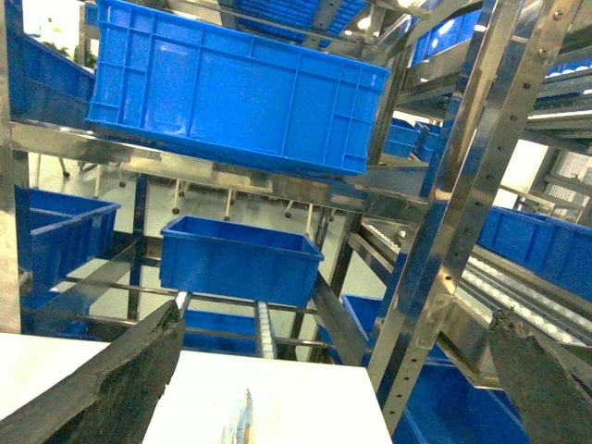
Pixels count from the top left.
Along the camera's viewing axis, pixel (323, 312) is 1096 millimetres out.
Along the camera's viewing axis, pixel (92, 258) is 1133 millimetres out.
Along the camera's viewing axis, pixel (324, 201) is 580 millimetres out.
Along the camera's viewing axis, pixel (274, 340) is 907 millimetres out.
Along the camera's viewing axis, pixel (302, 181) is 561 millimetres out.
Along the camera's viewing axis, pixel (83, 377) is 70 millimetres out.
